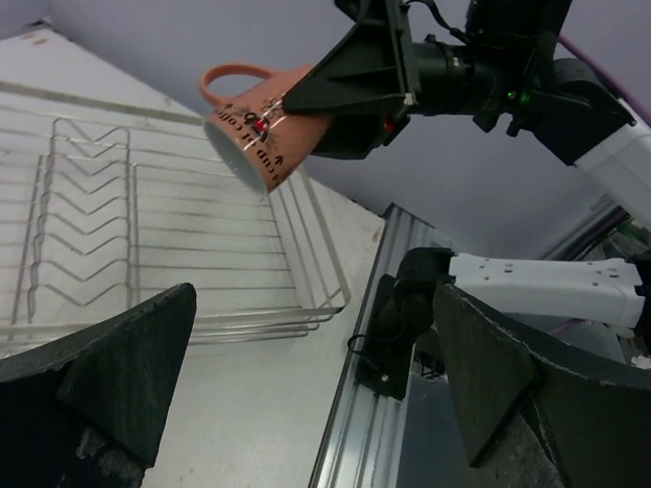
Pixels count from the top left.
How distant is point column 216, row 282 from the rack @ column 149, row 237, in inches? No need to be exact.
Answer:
Approx. 4 inches
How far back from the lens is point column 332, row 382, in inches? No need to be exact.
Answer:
Approx. 20 inches
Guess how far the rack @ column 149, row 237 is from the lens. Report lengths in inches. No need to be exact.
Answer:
Approx. 21 inches
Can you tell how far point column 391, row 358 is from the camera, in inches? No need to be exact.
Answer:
Approx. 21 inches
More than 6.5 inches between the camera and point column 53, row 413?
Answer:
No
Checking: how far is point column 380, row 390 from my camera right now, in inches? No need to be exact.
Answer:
Approx. 20 inches
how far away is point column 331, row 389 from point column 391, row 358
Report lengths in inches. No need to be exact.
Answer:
Approx. 4 inches
